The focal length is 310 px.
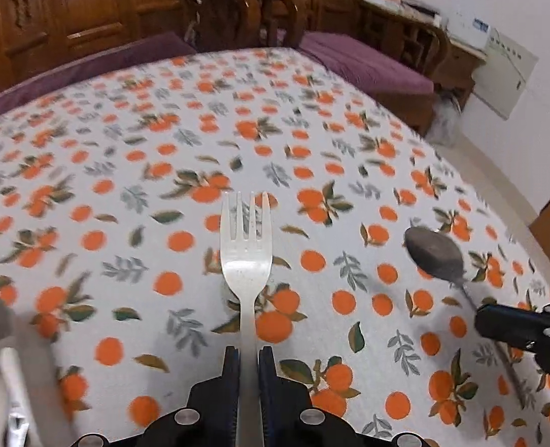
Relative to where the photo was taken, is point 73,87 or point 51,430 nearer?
point 51,430

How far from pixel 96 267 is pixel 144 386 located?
0.106 m

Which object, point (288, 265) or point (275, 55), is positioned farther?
point (275, 55)

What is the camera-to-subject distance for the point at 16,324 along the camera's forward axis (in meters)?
0.132

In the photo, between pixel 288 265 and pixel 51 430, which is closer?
pixel 51 430

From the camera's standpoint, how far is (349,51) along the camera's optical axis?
1.008 m

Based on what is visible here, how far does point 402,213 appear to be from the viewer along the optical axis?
0.313m

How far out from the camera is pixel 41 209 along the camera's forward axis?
25.0 centimetres

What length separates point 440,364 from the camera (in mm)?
207

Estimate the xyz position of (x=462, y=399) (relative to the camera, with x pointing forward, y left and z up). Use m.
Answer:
(0.189, -0.156, -0.131)

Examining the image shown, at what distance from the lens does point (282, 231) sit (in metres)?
0.268

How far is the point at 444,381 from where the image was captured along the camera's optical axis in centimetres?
19.7

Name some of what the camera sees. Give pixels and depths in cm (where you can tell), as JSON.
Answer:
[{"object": "orange-patterned bench", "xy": [159, 147], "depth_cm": 32.7}, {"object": "fork", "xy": [246, 259], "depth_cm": 19.2}, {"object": "bench stand carved wooden seats", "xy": [47, 0]}]

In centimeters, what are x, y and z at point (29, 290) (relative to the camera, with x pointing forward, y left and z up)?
(19.3, 20.0, -4.6)

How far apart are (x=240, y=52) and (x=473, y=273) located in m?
0.573

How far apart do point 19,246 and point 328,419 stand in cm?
29.5

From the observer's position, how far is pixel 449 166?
1.333 ft

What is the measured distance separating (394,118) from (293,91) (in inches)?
6.66
